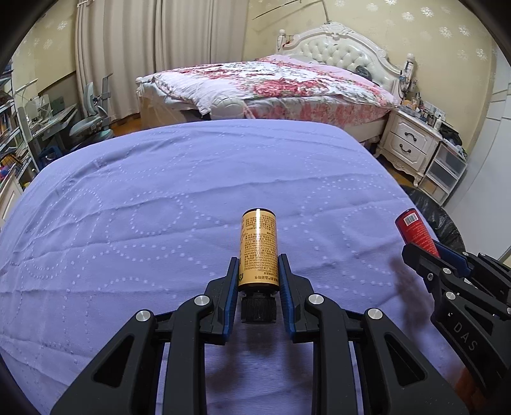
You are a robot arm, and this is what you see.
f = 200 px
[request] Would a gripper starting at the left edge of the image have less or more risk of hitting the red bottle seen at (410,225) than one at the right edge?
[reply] less
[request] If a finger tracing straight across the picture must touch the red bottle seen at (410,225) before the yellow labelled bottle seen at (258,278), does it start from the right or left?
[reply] right
